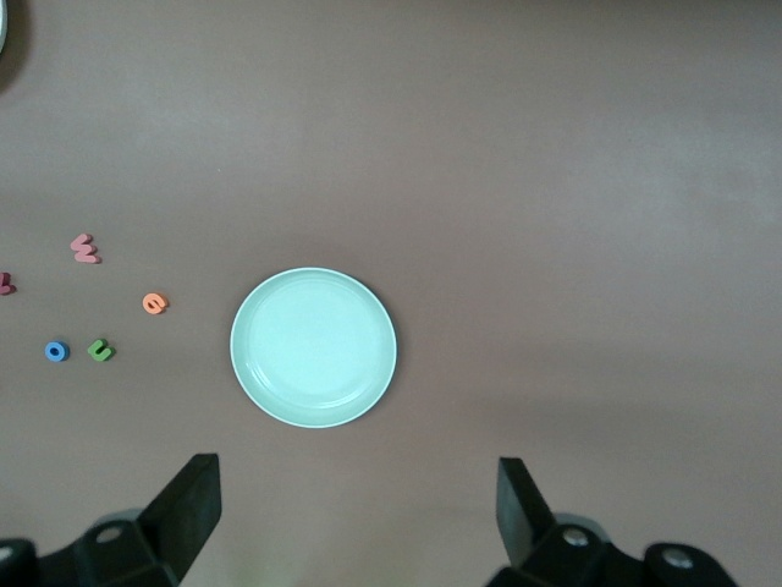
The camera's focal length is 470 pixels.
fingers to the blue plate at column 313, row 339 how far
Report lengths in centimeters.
roughly 42.8 centimetres
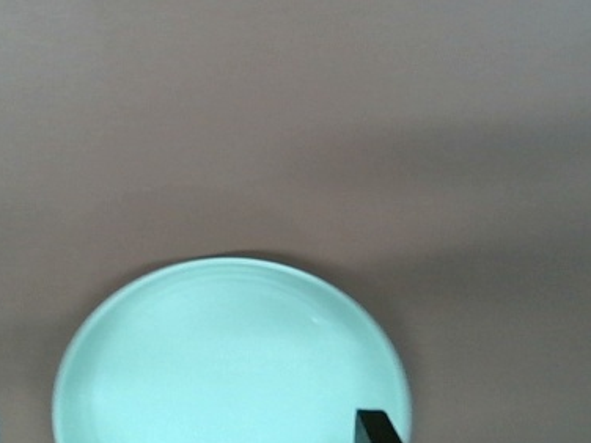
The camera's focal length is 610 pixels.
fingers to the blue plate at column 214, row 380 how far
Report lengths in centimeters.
roughly 19.8 centimetres
